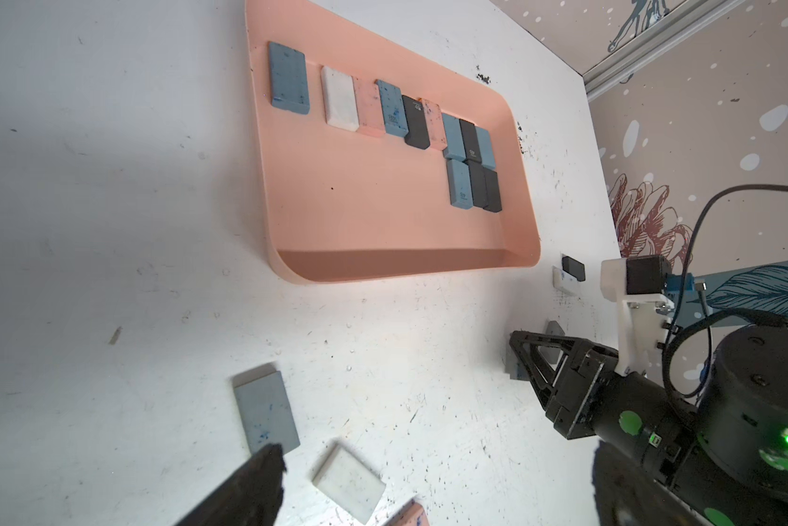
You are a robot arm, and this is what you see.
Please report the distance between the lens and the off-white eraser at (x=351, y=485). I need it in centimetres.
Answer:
20.7 centimetres.
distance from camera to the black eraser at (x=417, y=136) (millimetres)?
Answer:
300 millimetres.
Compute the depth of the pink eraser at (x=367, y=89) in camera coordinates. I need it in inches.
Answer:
10.9 inches.
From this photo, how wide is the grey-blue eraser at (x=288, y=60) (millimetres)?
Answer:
26 millimetres.
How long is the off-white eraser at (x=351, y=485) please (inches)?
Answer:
1.8 inches.
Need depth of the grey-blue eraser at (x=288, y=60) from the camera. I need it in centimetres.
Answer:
23.4 centimetres.
